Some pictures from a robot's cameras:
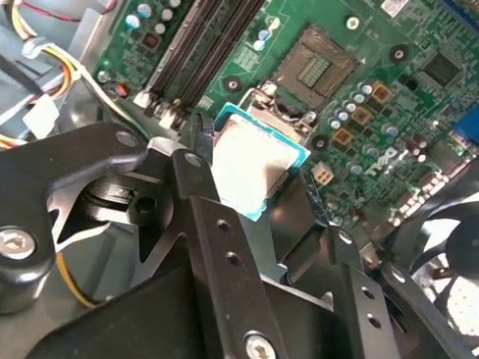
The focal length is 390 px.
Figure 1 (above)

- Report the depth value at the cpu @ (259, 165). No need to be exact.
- 15 cm
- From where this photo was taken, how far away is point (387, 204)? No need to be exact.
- 31 cm
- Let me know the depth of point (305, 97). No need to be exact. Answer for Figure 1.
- 26 cm
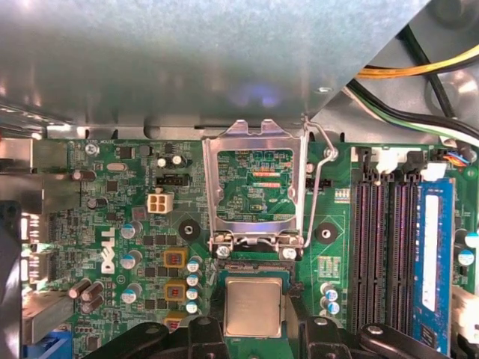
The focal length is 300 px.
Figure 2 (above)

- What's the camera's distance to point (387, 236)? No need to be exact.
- 16 cm
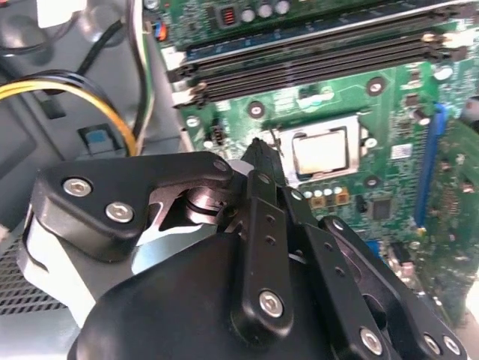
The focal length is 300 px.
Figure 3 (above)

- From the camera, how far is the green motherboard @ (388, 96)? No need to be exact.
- 19 cm
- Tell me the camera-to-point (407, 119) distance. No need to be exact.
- 19 cm
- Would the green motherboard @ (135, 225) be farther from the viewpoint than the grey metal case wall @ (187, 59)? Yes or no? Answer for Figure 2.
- yes
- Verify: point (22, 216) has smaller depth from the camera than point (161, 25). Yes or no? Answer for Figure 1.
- yes
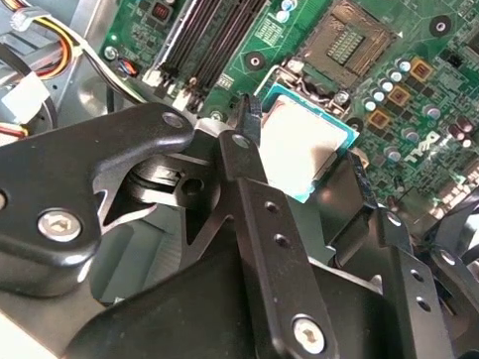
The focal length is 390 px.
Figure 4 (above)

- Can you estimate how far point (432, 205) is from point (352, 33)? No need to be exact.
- 13 cm
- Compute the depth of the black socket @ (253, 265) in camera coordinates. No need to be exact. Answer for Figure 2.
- 16 cm
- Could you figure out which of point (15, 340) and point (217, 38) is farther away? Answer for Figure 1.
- point (217, 38)
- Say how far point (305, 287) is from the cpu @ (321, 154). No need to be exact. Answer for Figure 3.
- 14 cm
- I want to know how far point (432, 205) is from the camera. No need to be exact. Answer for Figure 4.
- 27 cm
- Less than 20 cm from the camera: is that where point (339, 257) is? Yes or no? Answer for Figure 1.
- yes
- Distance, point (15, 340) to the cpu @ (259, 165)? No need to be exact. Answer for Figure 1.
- 11 cm
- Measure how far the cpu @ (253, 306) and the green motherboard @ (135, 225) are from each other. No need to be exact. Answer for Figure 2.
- 8 cm
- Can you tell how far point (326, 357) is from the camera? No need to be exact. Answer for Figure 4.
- 6 cm
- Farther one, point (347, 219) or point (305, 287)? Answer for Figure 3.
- point (347, 219)
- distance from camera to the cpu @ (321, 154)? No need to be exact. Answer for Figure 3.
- 21 cm
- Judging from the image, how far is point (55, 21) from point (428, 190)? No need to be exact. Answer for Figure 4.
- 25 cm
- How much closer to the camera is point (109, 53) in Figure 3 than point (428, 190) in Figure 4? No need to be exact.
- 8 cm
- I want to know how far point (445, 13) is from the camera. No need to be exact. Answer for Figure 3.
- 15 cm
